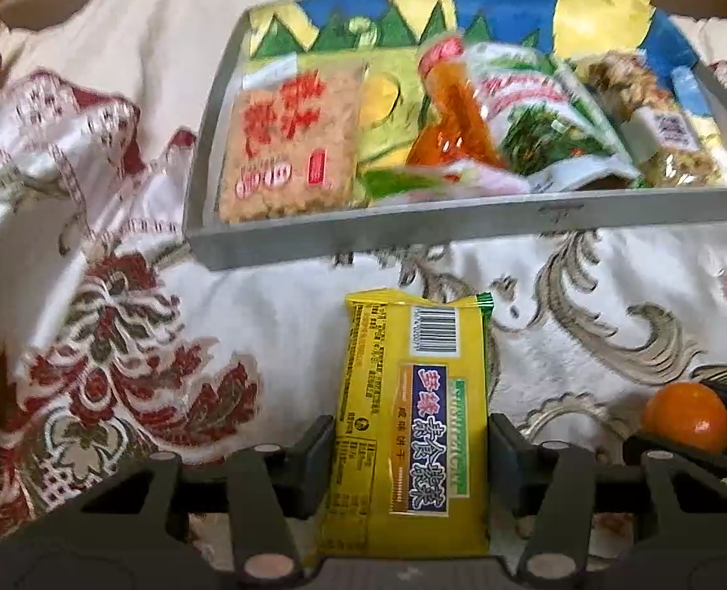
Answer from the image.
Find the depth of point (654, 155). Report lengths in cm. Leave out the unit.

23.5

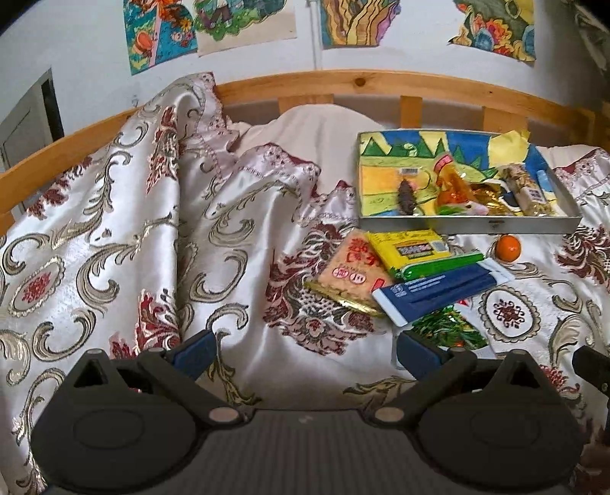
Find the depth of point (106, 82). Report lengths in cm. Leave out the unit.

59.3

